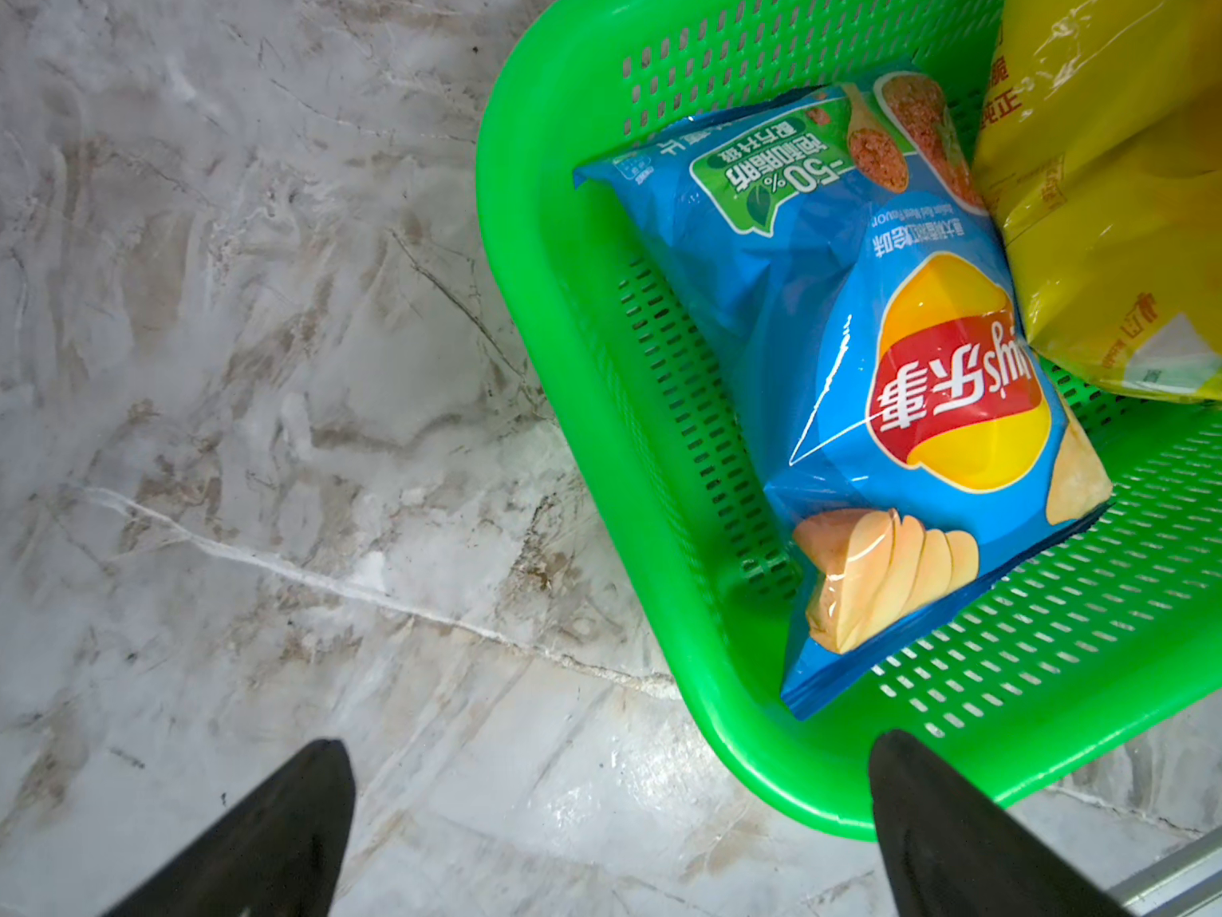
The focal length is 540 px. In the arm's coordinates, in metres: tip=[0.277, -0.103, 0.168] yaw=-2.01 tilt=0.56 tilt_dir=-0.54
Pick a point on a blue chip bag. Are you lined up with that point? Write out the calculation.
Blue chip bag: pixel (871, 374)
Spot straight below the gripper: (591, 597)
Offset right in the image: about 0.088 m
Offset up in the image: about 0.079 m
Image right, in the arm's axes = (cos(yaw), sin(yaw)) = (cos(-2.01), sin(-2.01)) = (-0.425, -0.905)
Image up, in the arm's axes = (-sin(yaw), cos(yaw)) = (0.905, -0.425)
Move = offset right * image right + offset up * image up = 0.088 * (-0.425, -0.905) + 0.079 * (0.905, -0.425) = (0.034, -0.113) m
Goal = tip + move = (0.277, -0.103) + (0.034, -0.113) = (0.311, -0.216) m
Length of the move = sqrt(0.034^2 + (-0.113)^2) = 0.118 m
Lined up (within 0.02 m)? 0.118 >= 0.02, so no
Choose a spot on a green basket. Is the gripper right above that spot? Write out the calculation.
Green basket: pixel (556, 391)
Spot straight below the gripper: (591, 597)
Offset right in the image: about -0.012 m
Offset up in the image: about 0.072 m
Image right, in the arm's axes = (cos(yaw), sin(yaw)) = (cos(-2.01), sin(-2.01)) = (-0.425, -0.905)
Image up, in the arm's axes = (-sin(yaw), cos(yaw)) = (0.905, -0.425)
Move = offset right * image right + offset up * image up = -0.012 * (-0.425, -0.905) + 0.072 * (0.905, -0.425) = (0.070, -0.020) m
Goal = tip + move = (0.277, -0.103) + (0.070, -0.020) = (0.347, -0.123) m
Length of the move = sqrt(0.070^2 + (-0.020)^2) = 0.073 m
Lined up (within 0.02 m)? 0.073 >= 0.02, so no
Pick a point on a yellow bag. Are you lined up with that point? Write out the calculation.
Yellow bag: pixel (1147, 209)
Spot straight below the gripper: (591, 597)
Offset right in the image: about 0.171 m
Offset up in the image: about 0.126 m
Image right, in the arm's axes = (cos(yaw), sin(yaw)) = (cos(-2.01), sin(-2.01)) = (-0.425, -0.905)
Image up, in the arm's axes = (-sin(yaw), cos(yaw)) = (0.905, -0.425)
Move = offset right * image right + offset up * image up = 0.171 * (-0.425, -0.905) + 0.126 * (0.905, -0.425) = (0.041, -0.208) m
Goal = tip + move = (0.277, -0.103) + (0.041, -0.208) = (0.318, -0.311) m
Length of the move = sqrt(0.041^2 + (-0.208)^2) = 0.212 m
Lined up (within 0.02 m)? 0.212 >= 0.02, so no
